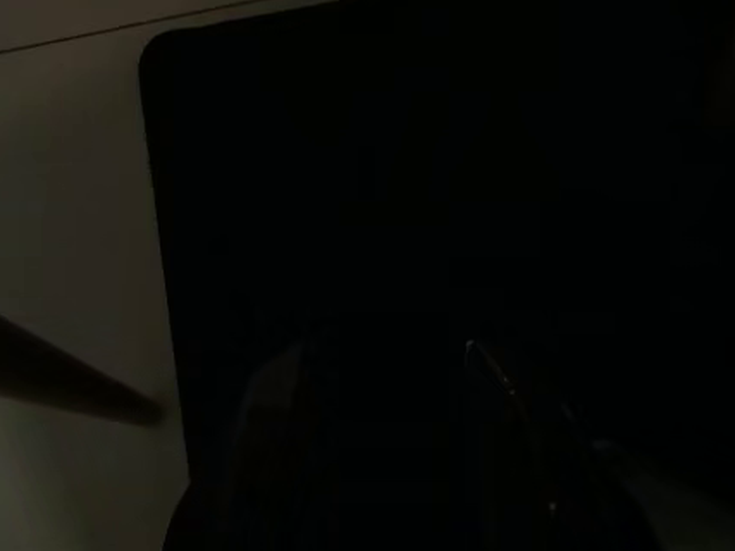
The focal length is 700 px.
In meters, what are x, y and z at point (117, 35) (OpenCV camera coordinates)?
(-0.287, -0.276, 0.798)

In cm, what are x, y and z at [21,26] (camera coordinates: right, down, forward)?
(-40.3, -29.0, 80.4)

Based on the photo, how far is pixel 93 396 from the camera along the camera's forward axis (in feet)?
1.820

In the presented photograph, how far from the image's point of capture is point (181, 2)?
0.797 metres

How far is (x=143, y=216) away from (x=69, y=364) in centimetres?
28.1

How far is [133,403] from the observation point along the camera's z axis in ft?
2.141

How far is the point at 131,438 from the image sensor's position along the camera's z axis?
2.358 feet

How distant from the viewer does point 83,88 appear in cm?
79.1

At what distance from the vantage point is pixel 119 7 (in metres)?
0.800

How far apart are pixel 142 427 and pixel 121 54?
421mm

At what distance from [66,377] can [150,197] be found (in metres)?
0.304

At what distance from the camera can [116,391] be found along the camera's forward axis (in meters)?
0.605

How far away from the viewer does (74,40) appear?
79.9cm

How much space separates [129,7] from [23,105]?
0.166 m

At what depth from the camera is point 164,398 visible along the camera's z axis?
28.14 inches

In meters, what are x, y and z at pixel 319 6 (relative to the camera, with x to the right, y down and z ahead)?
(-0.054, -0.300, 0.783)
